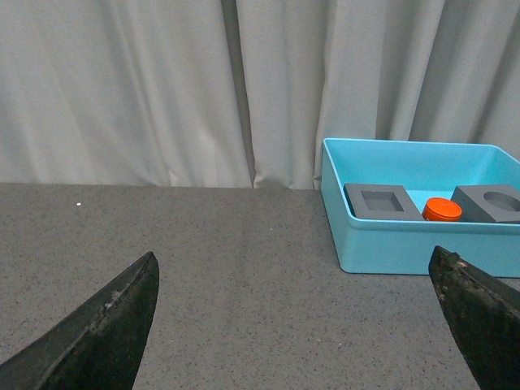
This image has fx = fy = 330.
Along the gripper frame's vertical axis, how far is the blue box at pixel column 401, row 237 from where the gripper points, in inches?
down 6.9 inches
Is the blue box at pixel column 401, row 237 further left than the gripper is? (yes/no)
no
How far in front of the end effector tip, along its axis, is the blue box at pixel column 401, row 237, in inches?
9.7 inches
